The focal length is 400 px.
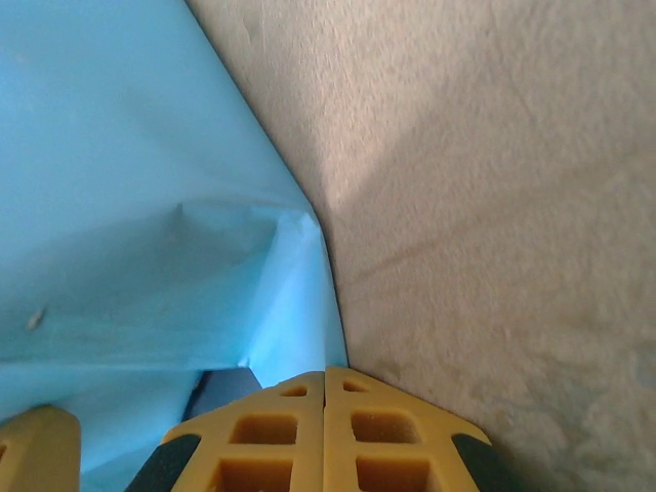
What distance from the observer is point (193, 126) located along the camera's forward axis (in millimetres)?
76

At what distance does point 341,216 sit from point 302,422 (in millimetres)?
37

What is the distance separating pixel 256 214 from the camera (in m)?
0.075

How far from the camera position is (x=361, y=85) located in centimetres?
6.4

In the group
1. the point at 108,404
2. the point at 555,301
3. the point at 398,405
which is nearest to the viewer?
the point at 555,301

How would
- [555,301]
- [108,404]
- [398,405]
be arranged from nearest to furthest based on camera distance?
[555,301] → [398,405] → [108,404]

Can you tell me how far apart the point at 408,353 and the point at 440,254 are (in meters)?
0.022

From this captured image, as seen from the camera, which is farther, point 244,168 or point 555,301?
point 244,168

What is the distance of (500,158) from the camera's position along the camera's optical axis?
50 millimetres

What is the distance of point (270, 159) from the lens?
3.22 inches

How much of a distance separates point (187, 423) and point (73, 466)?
5.0 cm

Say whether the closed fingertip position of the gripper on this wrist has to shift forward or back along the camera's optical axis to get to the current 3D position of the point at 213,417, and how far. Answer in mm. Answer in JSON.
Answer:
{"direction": "back", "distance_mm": 24}

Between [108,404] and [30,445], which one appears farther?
[108,404]

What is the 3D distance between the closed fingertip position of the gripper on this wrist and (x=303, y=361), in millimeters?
9

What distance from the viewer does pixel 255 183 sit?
0.077 metres

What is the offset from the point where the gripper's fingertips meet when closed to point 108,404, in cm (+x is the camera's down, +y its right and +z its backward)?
(1.3, -6.4, -2.2)

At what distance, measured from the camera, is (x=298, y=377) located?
0.086m

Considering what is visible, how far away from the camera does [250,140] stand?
0.269 feet

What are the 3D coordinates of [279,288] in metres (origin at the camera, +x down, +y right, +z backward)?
(0.010, -0.010, -0.090)

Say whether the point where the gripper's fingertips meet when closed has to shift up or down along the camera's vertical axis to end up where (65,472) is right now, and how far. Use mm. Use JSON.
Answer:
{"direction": "down", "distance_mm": 19}

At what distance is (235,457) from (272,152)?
5.6cm

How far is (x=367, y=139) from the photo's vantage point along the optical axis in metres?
0.066

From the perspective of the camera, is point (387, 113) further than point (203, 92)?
No

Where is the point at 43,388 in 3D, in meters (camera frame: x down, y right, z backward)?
(0.032, -0.063, -0.089)

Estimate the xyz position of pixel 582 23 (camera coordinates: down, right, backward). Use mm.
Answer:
(-22, 26, -40)

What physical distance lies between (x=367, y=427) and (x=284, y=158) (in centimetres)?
5.6
